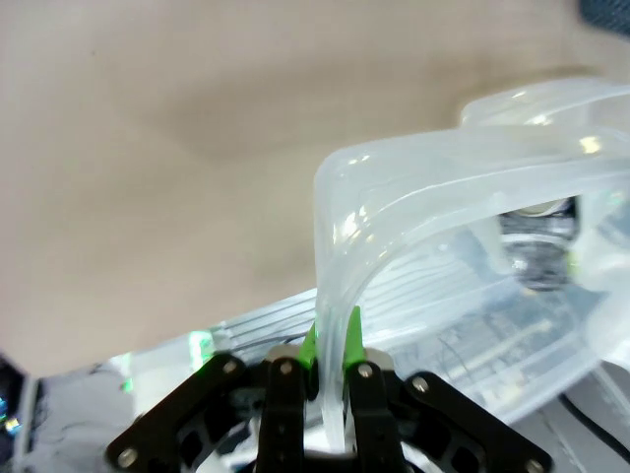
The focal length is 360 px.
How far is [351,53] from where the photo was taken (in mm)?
292

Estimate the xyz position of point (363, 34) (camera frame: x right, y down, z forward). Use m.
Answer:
(0.044, -0.187, 0.284)

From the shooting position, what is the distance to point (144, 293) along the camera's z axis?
1.217 ft

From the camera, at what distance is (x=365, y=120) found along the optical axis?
0.335 meters

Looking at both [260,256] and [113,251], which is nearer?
[113,251]

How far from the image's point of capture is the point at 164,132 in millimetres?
283

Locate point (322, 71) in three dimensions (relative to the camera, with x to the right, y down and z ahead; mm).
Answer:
(7, -152, 294)

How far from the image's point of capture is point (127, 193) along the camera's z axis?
302 millimetres

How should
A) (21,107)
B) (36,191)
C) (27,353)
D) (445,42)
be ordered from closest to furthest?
(21,107) → (36,191) → (445,42) → (27,353)

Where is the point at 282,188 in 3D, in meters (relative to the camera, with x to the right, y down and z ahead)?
(-0.033, -0.053, 0.352)

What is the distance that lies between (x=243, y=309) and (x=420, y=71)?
13.34 inches

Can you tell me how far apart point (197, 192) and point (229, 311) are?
0.548 feet

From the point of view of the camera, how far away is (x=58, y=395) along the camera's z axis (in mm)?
1564

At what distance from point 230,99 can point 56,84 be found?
158 millimetres

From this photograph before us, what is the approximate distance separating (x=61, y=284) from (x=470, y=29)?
523 millimetres

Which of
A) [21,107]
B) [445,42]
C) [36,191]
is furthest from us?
[445,42]

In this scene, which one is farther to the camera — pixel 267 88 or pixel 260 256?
pixel 260 256

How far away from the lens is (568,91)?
0.377m

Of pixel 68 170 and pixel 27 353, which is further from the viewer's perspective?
pixel 27 353

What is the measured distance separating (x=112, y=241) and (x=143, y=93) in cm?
15.4

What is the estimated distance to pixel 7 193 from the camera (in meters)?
0.253

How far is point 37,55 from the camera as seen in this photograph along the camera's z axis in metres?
0.201

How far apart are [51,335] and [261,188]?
0.335m
